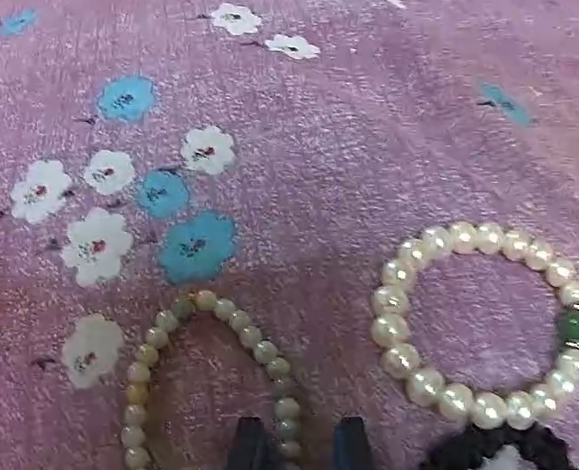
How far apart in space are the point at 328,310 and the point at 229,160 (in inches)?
2.56

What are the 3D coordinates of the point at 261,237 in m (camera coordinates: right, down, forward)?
(-0.009, 0.001, 0.161)

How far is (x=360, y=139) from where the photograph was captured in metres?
0.186

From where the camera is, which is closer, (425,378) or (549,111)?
(425,378)

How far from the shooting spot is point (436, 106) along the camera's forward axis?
0.653ft

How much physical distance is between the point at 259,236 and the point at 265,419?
57 millimetres

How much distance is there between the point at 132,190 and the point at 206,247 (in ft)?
0.117

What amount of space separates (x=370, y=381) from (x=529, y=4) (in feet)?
0.805

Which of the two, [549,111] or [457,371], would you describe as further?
[549,111]

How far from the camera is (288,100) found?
7.74 inches

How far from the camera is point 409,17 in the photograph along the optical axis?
23.9 centimetres

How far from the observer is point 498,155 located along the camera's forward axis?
0.185 m

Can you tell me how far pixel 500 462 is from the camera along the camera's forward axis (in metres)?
0.121

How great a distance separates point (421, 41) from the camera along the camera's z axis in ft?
0.742

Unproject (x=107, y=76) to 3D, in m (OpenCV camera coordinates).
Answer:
(-0.076, -0.068, 0.206)

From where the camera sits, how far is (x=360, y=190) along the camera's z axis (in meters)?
0.172

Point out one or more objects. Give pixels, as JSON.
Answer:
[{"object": "pale bead bracelet", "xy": [140, 403]}]

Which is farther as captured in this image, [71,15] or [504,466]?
[71,15]
